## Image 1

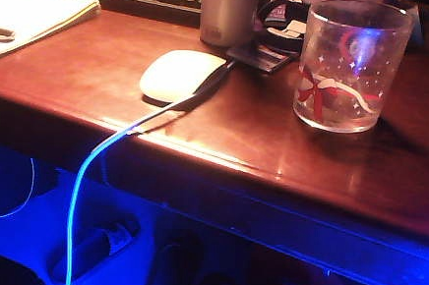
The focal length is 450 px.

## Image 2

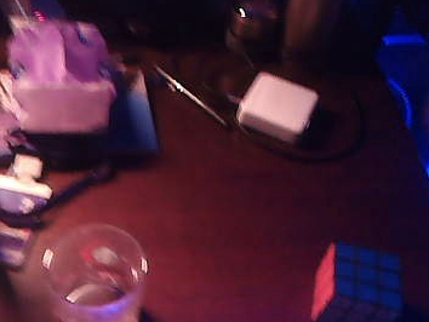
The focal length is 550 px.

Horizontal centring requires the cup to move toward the right.
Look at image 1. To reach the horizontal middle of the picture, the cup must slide left.
